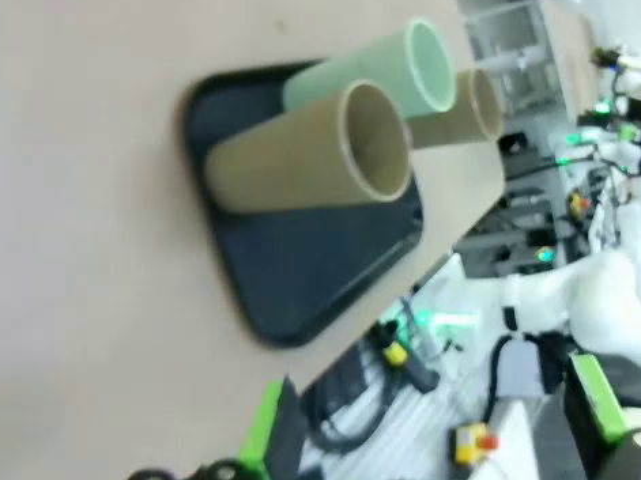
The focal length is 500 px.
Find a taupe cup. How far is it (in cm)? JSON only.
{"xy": [332, 152], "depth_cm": 31.3}
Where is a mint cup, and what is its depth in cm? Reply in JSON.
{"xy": [408, 61], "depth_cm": 40.5}
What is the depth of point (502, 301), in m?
0.900
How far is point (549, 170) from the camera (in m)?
2.187
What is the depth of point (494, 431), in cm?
105.2
